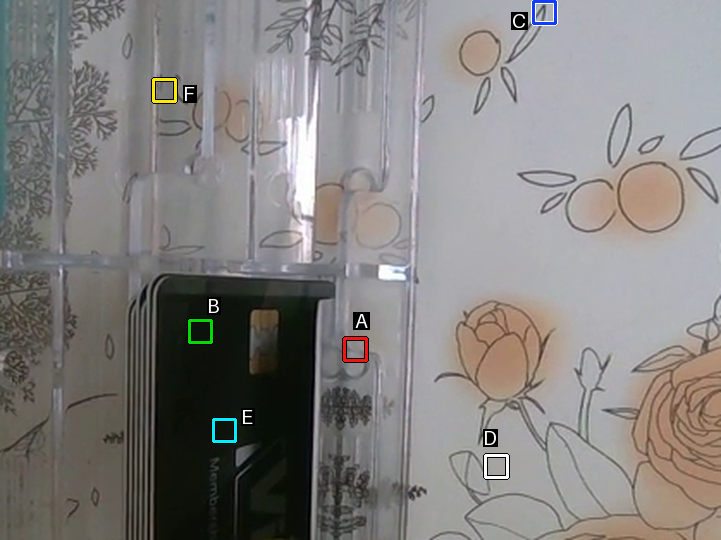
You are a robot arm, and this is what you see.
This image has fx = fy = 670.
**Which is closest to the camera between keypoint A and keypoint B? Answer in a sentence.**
Between keypoint A and keypoint B, the lens is nearest to keypoint B.

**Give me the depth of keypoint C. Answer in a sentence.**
From where the picture was taken, keypoint C is about 5.3 in away.

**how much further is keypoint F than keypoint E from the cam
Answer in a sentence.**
In this image, keypoint F is behind keypoint E by roughly 2.0 in.

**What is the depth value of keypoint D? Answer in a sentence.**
From where the picture was taken, keypoint D is about 5.2 in away.

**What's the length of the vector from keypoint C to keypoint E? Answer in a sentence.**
The vector from keypoint C to keypoint E has a length of 3.8 in.

